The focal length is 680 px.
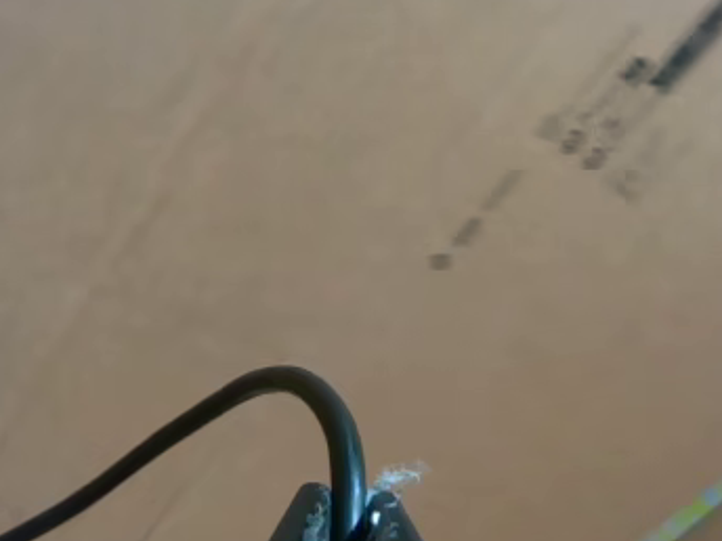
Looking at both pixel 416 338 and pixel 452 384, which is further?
pixel 452 384

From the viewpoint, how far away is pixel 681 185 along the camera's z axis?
0.450m

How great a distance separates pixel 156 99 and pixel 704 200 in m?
0.372

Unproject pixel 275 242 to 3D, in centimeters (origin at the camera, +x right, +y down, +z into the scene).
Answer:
(-4.4, -1.4, 35.3)

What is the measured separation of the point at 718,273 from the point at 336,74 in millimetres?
382

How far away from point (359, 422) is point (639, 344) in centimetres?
24.7

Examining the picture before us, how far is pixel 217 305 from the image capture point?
0.363 meters

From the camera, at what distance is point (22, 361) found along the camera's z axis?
1.103ft

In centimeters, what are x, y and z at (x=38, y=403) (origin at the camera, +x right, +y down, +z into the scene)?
(-17.0, 7.0, 35.6)

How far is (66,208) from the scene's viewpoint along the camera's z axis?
0.298 metres

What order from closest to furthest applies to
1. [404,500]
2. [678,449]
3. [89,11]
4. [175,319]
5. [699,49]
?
[89,11], [175,319], [699,49], [404,500], [678,449]

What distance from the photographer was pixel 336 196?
35.0 centimetres

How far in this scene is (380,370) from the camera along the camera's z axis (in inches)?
17.66

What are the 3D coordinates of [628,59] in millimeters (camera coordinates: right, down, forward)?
(144, -114, 369)

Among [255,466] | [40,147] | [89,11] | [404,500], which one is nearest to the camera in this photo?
[89,11]

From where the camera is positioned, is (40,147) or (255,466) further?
(255,466)

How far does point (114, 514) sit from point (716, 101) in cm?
45.8

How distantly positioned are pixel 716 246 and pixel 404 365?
0.257 m

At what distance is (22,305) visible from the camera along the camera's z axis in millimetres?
318

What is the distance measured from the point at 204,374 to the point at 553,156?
23.5 cm

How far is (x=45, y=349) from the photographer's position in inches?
13.29

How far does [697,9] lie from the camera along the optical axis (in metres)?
0.366
